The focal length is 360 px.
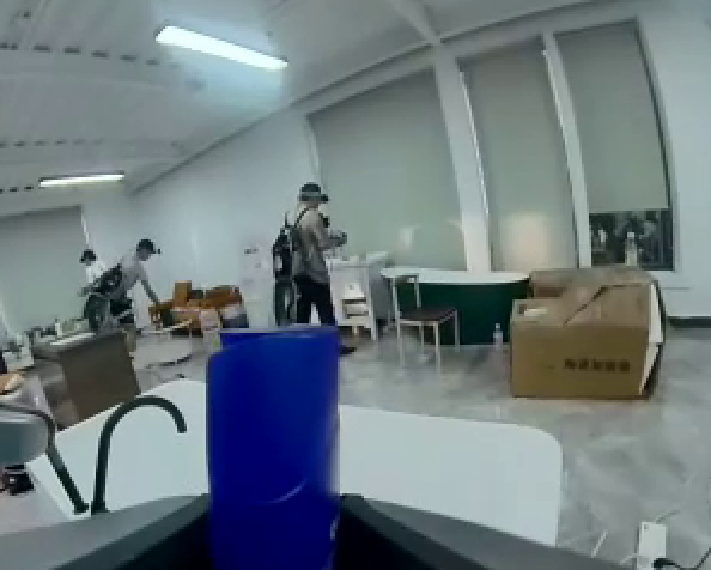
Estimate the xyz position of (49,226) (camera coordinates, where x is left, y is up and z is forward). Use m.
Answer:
(4.608, 1.027, 4.334)

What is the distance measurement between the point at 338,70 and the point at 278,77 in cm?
71.6

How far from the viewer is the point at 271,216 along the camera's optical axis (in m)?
4.604

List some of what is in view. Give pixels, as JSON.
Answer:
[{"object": "upright blue bottle", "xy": [274, 530]}]

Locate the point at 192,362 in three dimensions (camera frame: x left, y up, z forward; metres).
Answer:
(1.798, -0.857, 3.682)

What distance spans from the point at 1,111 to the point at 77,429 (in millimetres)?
3337

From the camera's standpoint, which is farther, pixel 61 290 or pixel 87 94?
pixel 61 290

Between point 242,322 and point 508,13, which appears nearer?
point 508,13

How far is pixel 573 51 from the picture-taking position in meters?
2.811

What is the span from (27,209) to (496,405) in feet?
20.746

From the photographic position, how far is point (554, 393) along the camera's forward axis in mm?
2004

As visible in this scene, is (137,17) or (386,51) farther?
(386,51)

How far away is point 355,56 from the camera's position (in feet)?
11.274

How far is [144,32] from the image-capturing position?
7.244 ft

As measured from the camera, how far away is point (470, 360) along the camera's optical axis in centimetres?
276.4

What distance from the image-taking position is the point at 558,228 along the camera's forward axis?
3.249m

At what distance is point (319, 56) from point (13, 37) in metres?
2.735

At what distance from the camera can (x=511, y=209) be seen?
3.420 m
